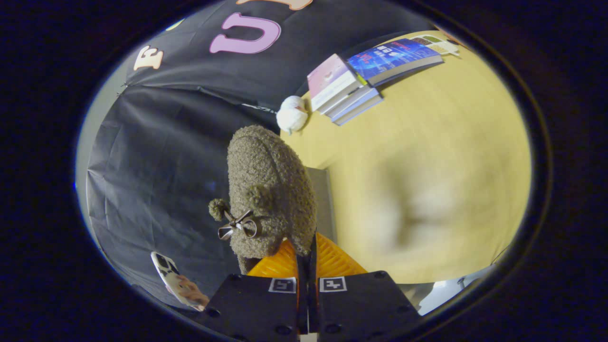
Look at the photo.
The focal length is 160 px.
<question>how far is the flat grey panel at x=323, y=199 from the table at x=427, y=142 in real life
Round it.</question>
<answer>29 cm</answer>
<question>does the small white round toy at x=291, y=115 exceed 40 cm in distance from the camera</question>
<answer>Yes</answer>
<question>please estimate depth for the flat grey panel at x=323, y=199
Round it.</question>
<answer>39 cm</answer>
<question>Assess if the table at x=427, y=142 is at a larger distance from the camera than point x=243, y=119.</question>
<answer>No</answer>
